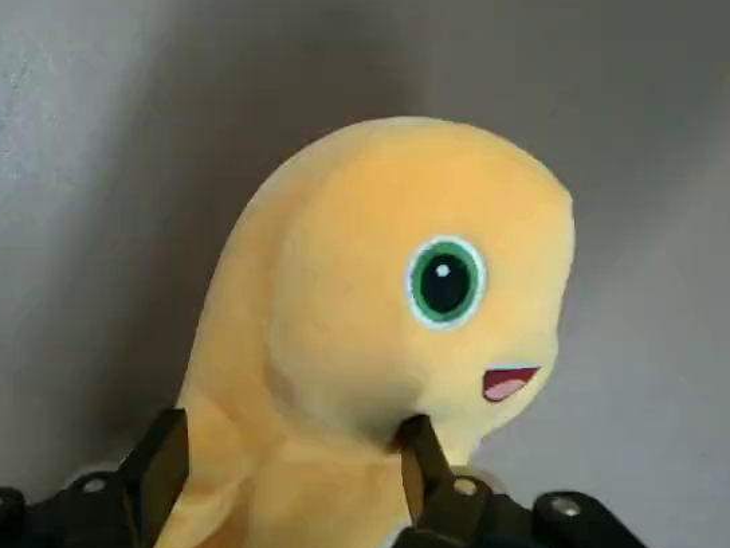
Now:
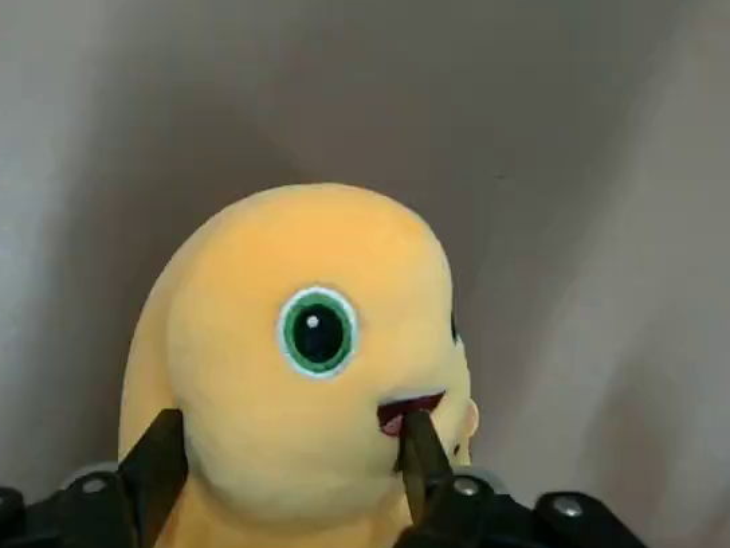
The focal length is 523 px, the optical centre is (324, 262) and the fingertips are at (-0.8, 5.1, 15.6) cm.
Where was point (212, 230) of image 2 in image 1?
[345, 148]
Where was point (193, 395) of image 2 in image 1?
[302, 317]
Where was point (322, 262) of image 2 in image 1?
[465, 213]
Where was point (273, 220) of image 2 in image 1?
[416, 156]
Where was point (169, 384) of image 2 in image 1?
[271, 298]
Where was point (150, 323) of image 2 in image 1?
[262, 227]
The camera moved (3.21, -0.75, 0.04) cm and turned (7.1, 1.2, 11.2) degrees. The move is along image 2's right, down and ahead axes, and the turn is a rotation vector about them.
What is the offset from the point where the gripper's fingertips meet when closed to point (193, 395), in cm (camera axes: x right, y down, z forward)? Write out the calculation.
Same point in image 1: (302, 317)
Lens distortion: small
With the camera's turn undone = (302, 317) rotated by (-7.1, -1.2, -11.2) degrees = (308, 388)
Parallax in x = 308 - 193 = 115 px
Pixels from centre = 308 - 324 = -16 px
Depth = (focal length * move right - pixels from centre * move ahead) / parallax = (523 * 3.21 - (-16) * 0.04) / 115 = (1678.83 - (-0.64)) / 115 = 1679.47 / 115 = 14.6 cm
Right of the camera = (x - centre x) * depth / focal length = (193 - 324) * 14.6 / 523 = -3.7 cm
Down from the camera = (y - centre y) * depth / focal length = (395 - 262) * 14.6 / 523 = 3.7 cm
Offset = (right, down, depth) - fingertips = (-3.7, 3.7, 14.6) - (-0.8, 5.1, 15.6) = (-2.9, -1.4, -1.0) cm
Is that point where the fingertips would close? maybe
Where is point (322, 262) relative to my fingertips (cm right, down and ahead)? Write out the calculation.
Same point in image 1: (465, 213)
Lens distortion: small
With the camera's turn undone = (465, 213) rotated by (-7.1, -1.2, -11.2) degrees = (447, 253)
Parallax in x = 447 - 322 = 125 px
Pixels from centre = 447 - 324 = 123 px
Depth = (focal length * move right - pixels from centre * move ahead) / parallax = (523 * 3.21 - 123 * 0.04) / 125 = (1678.83 - 4.92) / 125 = 1673.91 / 125 = 13.4 cm
Right of the camera = (x - centre x) * depth / focal length = (322 - 324) * 13.4 / 523 = -0.1 cm
Down from the camera = (y - centre y) * depth / focal length = (262 - 262) * 13.4 / 523 = 0.0 cm
Offset = (right, down, depth) - fingertips = (-0.1, 0.0, 13.4) - (-0.8, 5.1, 15.6) = (0.7, -5.1, -2.2) cm
Is that point where the fingertips would close? no
